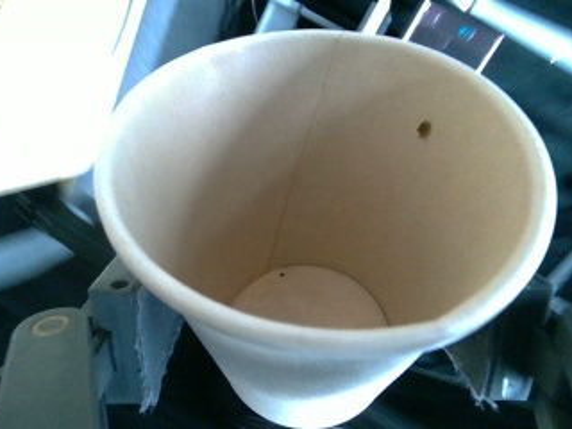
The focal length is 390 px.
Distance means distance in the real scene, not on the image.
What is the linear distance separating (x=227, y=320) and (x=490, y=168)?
0.051 m

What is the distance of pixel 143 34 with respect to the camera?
4.693 ft

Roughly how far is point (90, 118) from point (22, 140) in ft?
0.248

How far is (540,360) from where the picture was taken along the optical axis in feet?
0.229

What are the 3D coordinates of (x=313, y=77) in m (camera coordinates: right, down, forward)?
(0.006, -0.029, 0.083)

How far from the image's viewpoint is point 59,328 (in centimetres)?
6.1

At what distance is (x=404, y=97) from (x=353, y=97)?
0.011 metres

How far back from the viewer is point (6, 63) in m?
0.251

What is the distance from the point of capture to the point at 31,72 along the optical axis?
0.274 m

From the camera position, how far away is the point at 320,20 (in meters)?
1.717

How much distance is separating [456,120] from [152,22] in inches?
64.14

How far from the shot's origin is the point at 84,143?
1.230 ft

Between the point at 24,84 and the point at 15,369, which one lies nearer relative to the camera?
the point at 15,369

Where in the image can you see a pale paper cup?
(317, 222)

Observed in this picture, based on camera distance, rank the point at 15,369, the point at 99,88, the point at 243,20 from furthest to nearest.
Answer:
the point at 243,20
the point at 99,88
the point at 15,369

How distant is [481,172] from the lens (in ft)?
0.227

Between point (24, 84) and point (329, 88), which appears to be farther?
point (24, 84)

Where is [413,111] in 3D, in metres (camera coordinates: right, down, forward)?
(0.026, -0.021, 0.080)
